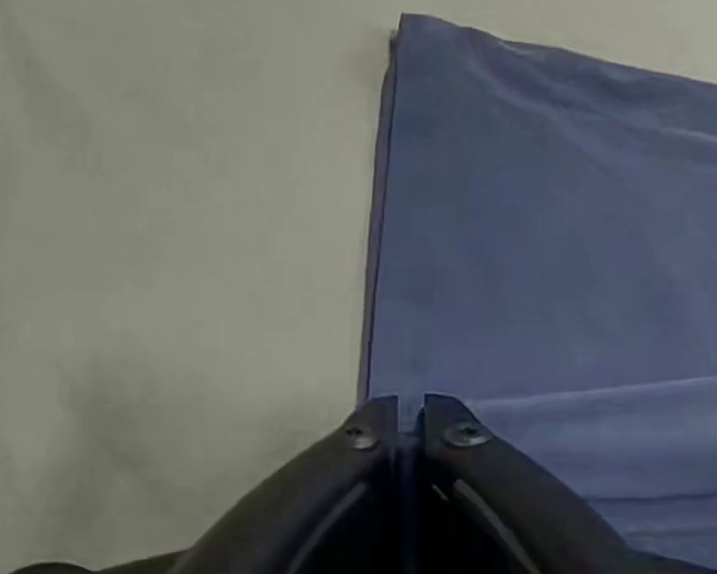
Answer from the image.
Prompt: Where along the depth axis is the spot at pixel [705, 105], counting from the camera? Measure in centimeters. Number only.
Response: 21.9

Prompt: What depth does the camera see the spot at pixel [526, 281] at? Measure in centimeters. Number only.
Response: 17.8

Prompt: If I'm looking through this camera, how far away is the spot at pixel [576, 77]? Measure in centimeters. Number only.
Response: 22.3

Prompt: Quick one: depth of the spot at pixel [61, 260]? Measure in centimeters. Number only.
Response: 18.1

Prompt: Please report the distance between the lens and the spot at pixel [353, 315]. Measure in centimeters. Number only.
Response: 18.3

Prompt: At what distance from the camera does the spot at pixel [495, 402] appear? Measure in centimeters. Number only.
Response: 16.2

